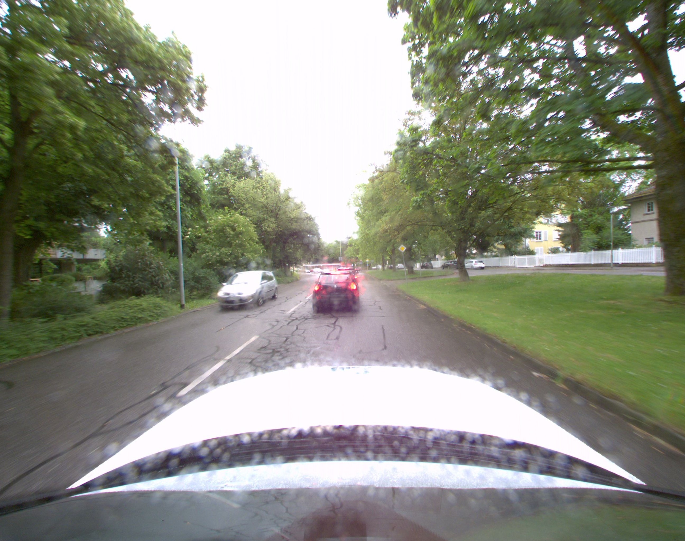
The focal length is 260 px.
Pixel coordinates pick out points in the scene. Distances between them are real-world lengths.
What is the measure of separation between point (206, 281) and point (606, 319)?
17147 millimetres

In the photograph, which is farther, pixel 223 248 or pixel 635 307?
pixel 223 248

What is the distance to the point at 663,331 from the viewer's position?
4579 millimetres

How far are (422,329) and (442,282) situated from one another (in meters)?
13.7

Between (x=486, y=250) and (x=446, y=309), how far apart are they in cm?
4752

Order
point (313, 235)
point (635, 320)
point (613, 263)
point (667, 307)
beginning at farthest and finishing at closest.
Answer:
point (313, 235) → point (613, 263) → point (667, 307) → point (635, 320)

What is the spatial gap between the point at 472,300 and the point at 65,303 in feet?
43.2

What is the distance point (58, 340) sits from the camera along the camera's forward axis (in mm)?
6109

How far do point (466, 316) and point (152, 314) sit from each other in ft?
34.6

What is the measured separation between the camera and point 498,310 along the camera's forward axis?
25.2 feet

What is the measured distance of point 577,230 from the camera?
92.4 feet

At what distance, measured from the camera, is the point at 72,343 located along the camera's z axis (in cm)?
630

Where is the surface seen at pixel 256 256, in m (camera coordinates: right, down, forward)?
(-6.39, -0.84, 18.03)

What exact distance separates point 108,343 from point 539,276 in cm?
2072

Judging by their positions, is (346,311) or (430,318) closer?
(430,318)

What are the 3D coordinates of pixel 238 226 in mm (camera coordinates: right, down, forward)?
(-7247, -2797, 17097)

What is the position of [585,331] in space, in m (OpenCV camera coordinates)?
(4.61, 1.19, 4.95)

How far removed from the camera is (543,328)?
5398mm

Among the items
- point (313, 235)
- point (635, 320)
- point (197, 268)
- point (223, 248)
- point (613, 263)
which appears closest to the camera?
point (635, 320)

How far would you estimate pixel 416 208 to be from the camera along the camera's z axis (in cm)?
1095

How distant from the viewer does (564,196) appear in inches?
655

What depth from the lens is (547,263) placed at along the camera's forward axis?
102 feet

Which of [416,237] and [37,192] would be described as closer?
[37,192]
